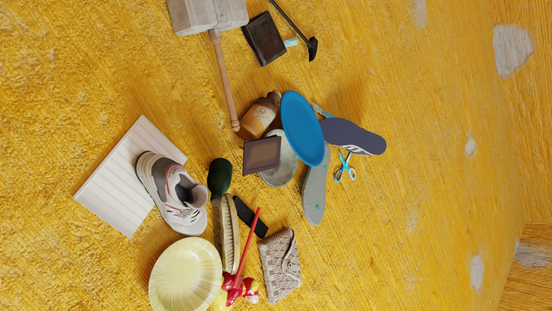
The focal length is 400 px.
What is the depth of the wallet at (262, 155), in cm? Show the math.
Opposite edges: (280, 136), (242, 175)
Actual span across the view ~ 13.4 cm
Apparent span = sqrt((280 - 242)**2 + (175 - 136)**2) = 54 px
Distance = focal length * actual span / apparent span = 400 * 13.4 / 54 = 99.3 cm
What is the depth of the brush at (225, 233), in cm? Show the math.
Opposite edges: (225, 193), (230, 274)
Actual span across the view ~ 19.2 cm
Apparent span = sqrt((230 - 225)**2 + (274 - 193)**2) = 81 px
Distance = focal length * actual span / apparent span = 400 * 19.2 / 81 = 94.8 cm
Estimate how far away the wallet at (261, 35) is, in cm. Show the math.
Opposite edges: (253, 17), (274, 60)
Actual span across the view ~ 12.4 cm
Apparent span = sqrt((274 - 253)**2 + (60 - 17)**2) = 48 px
Distance = focal length * actual span / apparent span = 400 * 12.4 / 48 = 103.3 cm
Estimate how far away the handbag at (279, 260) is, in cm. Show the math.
Opposite edges: (288, 227), (274, 304)
Actual span across the view ~ 21.7 cm
Apparent span = sqrt((288 - 274)**2 + (304 - 227)**2) = 78 px
Distance = focal length * actual span / apparent span = 400 * 21.7 / 78 = 111.3 cm
